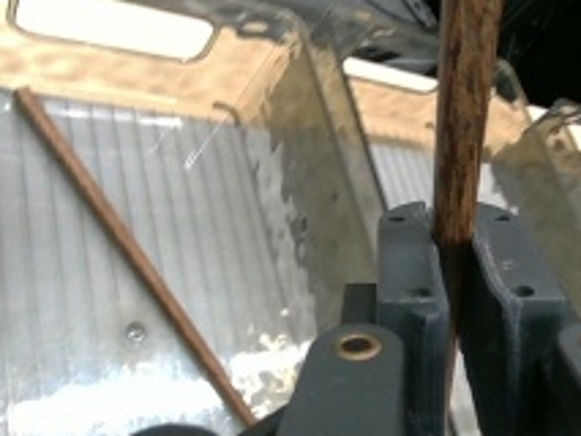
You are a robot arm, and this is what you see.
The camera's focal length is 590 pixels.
**Question:** Does the brown stick seen at <470, 58> fall at a range of less than 20 cm from the camera?
**Answer:** yes

**Question:** Between the surface at <519, 341> and the surface at <121, 399>, how much farther out is the latter? Give it in centimeters.
**Answer:** 17.5

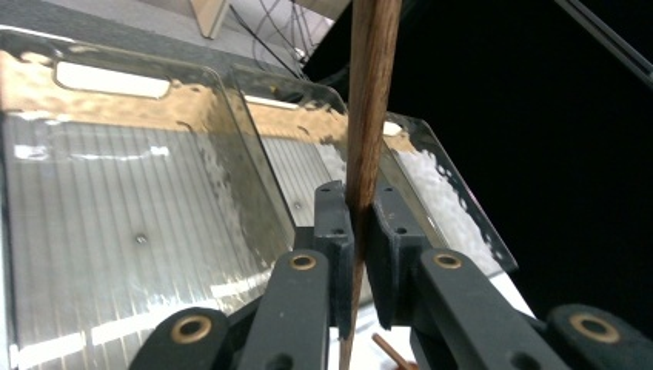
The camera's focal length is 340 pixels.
**Question:** Does the chopstick seen at <368, 116> fall at a range of less than 10 cm from the camera?
**Answer:** yes

**Question:** Between the surface at <498, 31> and the surface at <250, 23>, how much farther out is the latter? Give it in centimeters.
**Answer:** 82.6

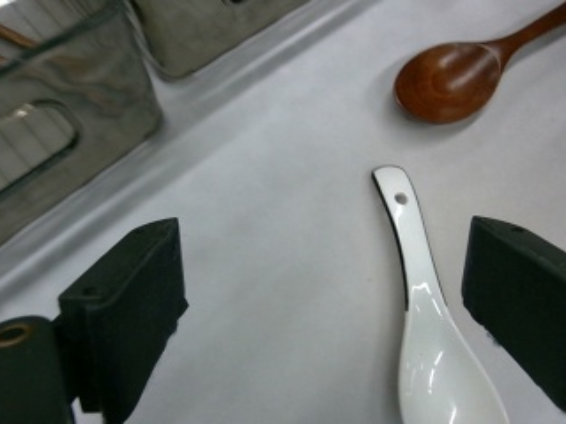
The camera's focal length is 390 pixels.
**Question:** Does the white spoon seen at <418, 310> fall at a range of less than 7 cm from the camera?
**Answer:** no

**Question:** Between the surface at <0, 260> and the surface at <550, 211>, how much farther out is the latter? Give it in centimeters.
**Answer:** 3.1

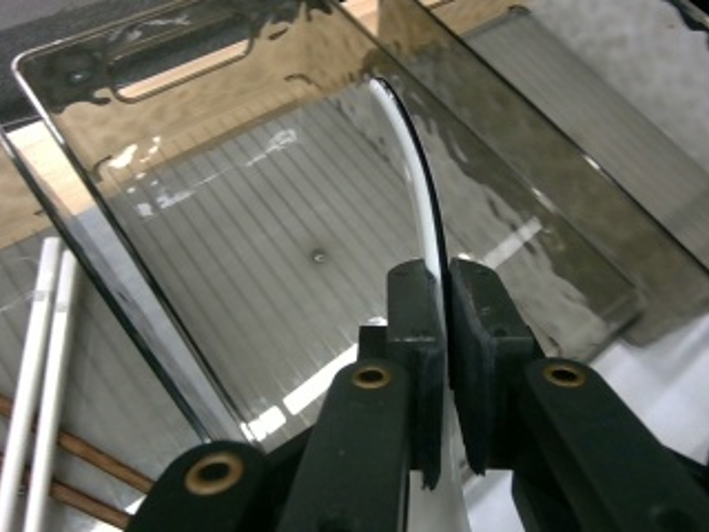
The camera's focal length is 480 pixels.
**Question:** Does the surface at <586, 83> fall at a range of less than 20 cm from the camera?
**Answer:** no

**Question:** Between the surface at <599, 490> and the surface at <67, 76>, how much farther out is the latter? Give it in centimeters.
**Answer:** 20.3

